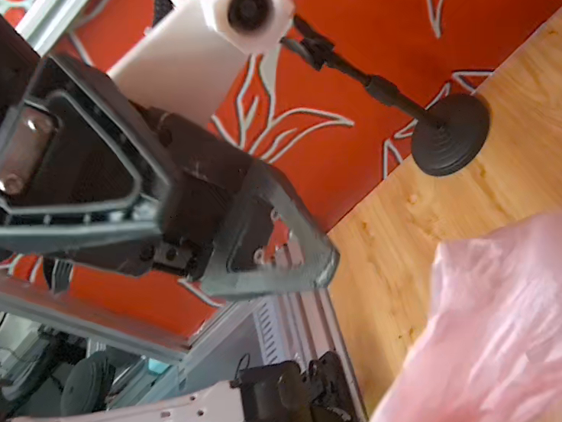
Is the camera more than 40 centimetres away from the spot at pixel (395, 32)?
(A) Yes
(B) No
A

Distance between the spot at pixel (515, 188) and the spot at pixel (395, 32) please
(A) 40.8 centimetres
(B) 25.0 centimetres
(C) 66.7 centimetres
B

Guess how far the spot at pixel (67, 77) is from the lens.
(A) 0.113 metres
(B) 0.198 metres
B

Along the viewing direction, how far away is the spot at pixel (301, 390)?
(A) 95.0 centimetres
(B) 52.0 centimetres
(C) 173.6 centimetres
B

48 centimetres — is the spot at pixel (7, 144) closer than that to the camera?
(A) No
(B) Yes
B

